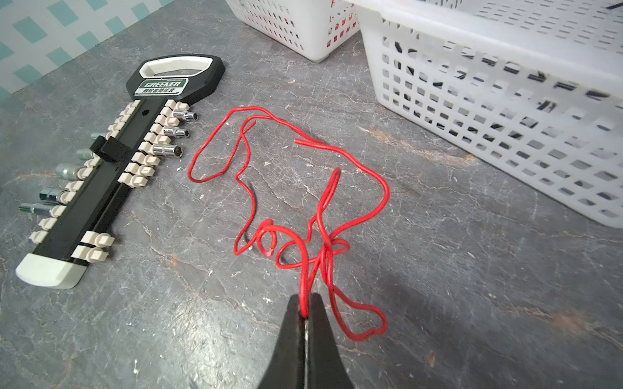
How far is the spot at pixel (514, 52) from where the picture was taken? Answer in cm. Number only. 8.7
Is distance camera to the spot at pixel (217, 361) smaller than 8 cm? Reply YES or NO. NO.
Depth of the spot at pixel (285, 182) from the viewer? Answer in cm. Number only. 20.0
distance from camera to the spot at pixel (535, 134)? Answer in cm. Number only. 12.1
How do the spot at pixel (530, 280) and the spot at pixel (64, 339) compare, which is closer to the camera? spot at pixel (530, 280)
